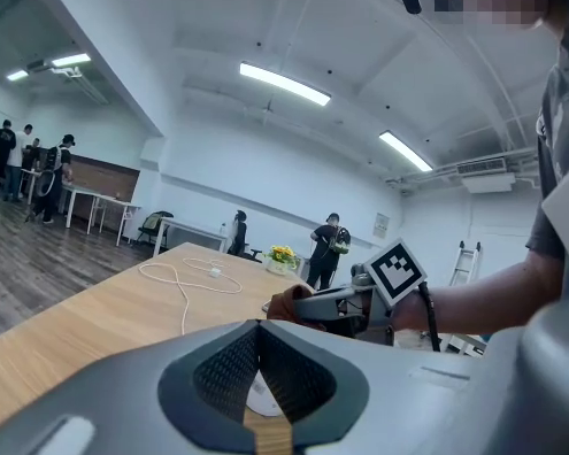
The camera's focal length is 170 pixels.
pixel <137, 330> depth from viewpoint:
0.200 metres
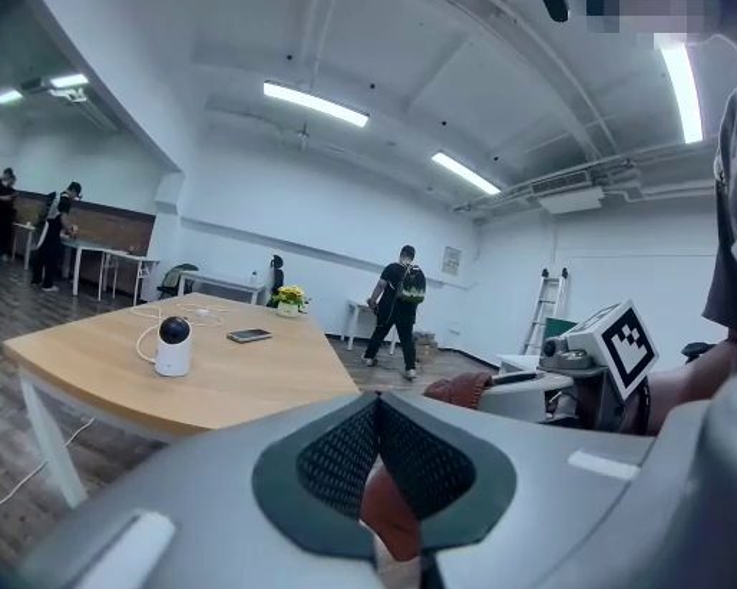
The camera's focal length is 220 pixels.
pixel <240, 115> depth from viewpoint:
2.361 metres
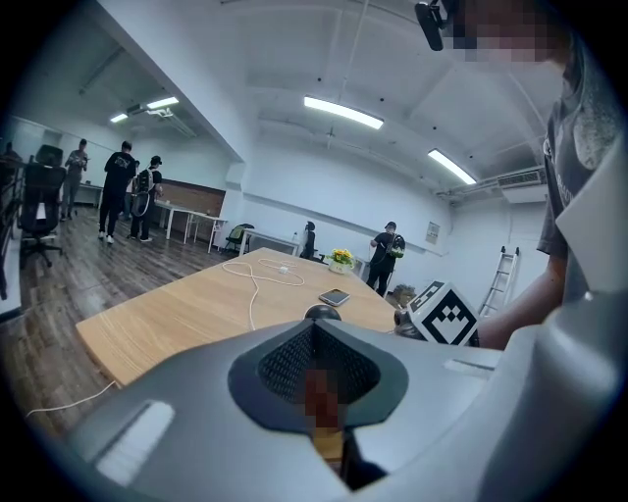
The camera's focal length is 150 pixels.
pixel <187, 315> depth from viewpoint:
0.231 metres
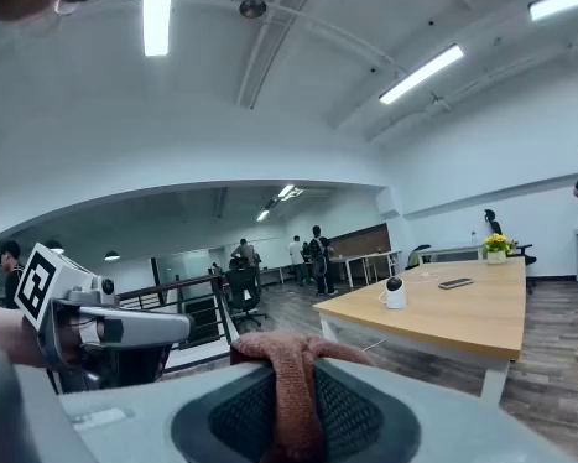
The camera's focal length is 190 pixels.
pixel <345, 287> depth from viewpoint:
4.251 metres
